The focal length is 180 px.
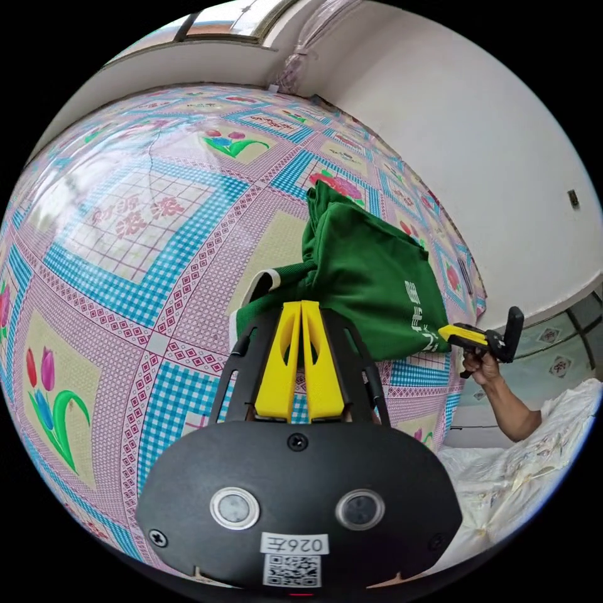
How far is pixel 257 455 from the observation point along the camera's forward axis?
42mm

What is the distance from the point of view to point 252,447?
1.73 inches

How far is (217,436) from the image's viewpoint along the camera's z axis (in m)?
0.045

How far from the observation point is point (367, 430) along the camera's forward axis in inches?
1.92

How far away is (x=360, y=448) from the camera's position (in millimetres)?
44

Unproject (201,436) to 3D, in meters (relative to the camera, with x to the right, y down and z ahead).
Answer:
(-0.034, 0.043, 0.044)

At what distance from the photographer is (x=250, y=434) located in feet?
0.155

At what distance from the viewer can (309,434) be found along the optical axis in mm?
49

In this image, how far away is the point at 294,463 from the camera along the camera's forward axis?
0.040 meters

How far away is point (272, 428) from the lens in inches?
1.97
